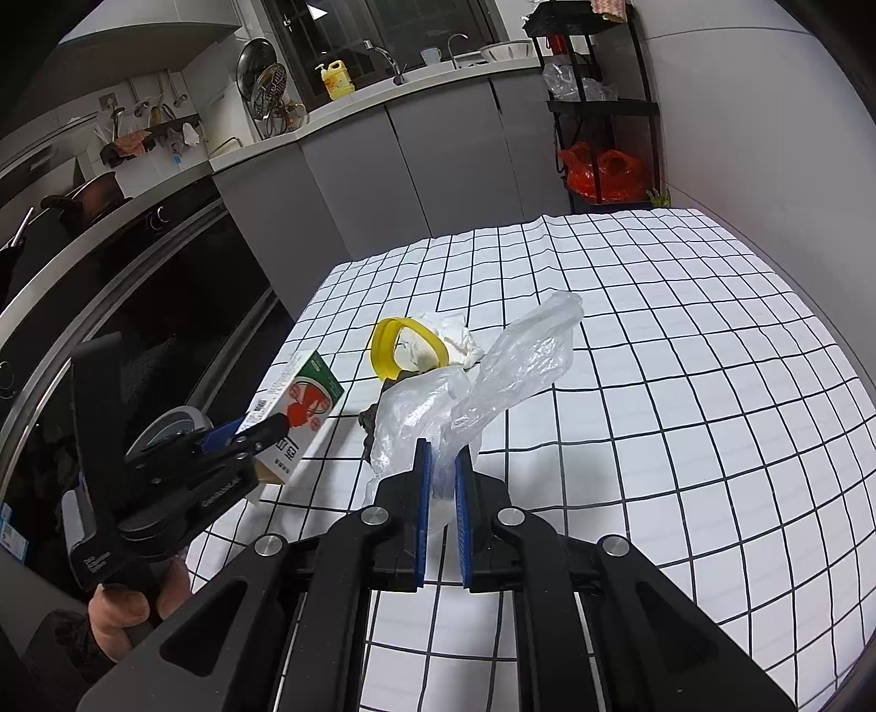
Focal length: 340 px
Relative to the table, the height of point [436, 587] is 0.000 metres.
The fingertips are 0.097 metres off the table.
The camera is 0.209 metres above the table.
